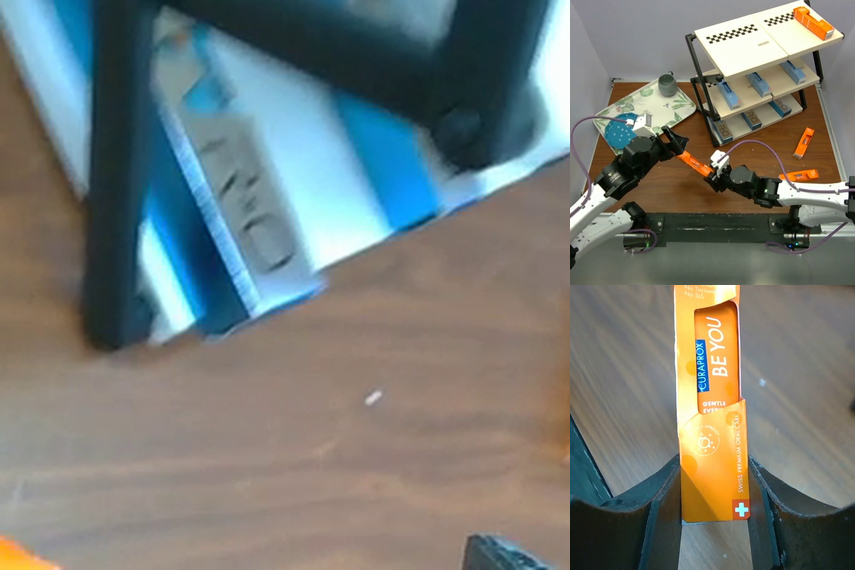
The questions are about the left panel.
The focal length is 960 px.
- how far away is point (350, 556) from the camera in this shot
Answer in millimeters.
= 489
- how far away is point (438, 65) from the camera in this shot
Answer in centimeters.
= 27.3
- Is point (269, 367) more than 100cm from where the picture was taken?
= no
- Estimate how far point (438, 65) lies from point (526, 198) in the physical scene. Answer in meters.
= 0.441
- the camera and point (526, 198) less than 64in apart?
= yes
